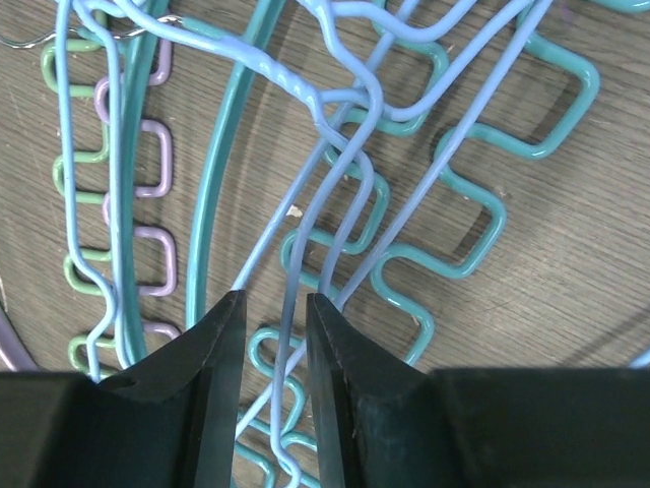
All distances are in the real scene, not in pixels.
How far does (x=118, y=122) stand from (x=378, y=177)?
0.337ft

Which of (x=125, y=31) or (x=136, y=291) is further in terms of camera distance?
(x=136, y=291)

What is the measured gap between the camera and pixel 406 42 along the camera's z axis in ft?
0.492

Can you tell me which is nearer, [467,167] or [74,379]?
[74,379]

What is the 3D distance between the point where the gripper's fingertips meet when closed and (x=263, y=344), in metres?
0.058

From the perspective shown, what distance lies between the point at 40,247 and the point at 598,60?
0.817 feet

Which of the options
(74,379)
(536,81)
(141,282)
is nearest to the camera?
(74,379)

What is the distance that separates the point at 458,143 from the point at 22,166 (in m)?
0.200

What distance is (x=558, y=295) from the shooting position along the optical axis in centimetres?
16.7

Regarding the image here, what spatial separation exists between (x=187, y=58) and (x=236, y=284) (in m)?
0.095

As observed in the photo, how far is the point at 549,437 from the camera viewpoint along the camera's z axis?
0.033 metres

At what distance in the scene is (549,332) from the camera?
0.561 feet

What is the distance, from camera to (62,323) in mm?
222

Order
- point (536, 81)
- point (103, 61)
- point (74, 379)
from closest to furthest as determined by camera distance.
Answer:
1. point (74, 379)
2. point (536, 81)
3. point (103, 61)

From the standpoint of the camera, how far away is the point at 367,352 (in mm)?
92

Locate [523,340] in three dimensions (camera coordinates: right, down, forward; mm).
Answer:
(75, 37, 174)

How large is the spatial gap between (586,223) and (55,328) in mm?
251

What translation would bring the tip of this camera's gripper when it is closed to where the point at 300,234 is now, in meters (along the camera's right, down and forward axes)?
(0.008, -0.023, 0.012)

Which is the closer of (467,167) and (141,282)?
(467,167)

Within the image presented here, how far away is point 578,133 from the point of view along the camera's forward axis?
0.153 m

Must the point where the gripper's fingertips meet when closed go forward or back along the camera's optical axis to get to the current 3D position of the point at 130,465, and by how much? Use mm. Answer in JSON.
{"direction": "back", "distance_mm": 104}

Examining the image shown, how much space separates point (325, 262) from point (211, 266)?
0.055 m

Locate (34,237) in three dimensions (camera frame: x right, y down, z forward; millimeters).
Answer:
(-150, -3, 212)

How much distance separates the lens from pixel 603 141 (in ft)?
0.497

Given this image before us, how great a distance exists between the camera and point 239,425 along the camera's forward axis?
0.206 meters

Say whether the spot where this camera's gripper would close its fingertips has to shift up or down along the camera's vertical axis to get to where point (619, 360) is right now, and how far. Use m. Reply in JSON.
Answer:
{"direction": "down", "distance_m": 0.022}

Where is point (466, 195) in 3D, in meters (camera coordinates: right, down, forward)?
(0.049, -0.017, 0.159)
